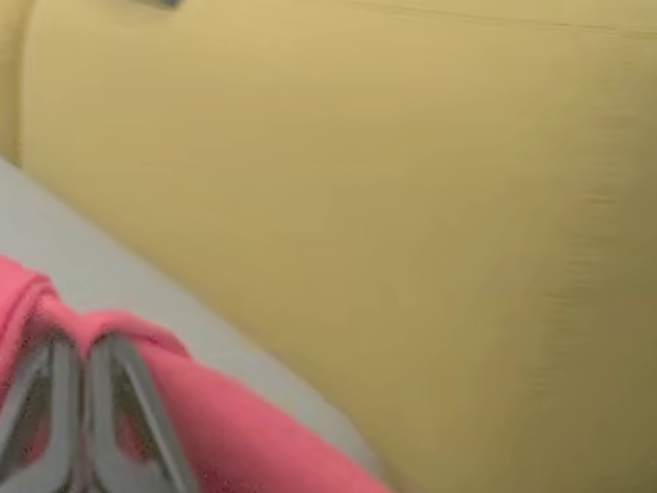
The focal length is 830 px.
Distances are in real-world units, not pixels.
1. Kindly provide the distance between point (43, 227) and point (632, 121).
approx. 63.3 centimeters
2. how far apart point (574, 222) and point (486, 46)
approx. 15.0 centimeters
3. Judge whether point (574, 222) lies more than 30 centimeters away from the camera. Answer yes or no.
yes
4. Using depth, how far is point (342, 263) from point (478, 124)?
approx. 17.5 centimeters
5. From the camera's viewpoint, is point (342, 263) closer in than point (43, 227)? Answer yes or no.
yes
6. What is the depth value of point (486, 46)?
approx. 67.3 centimeters
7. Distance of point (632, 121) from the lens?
approx. 60.7 centimeters
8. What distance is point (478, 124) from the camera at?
approx. 65.5 centimeters
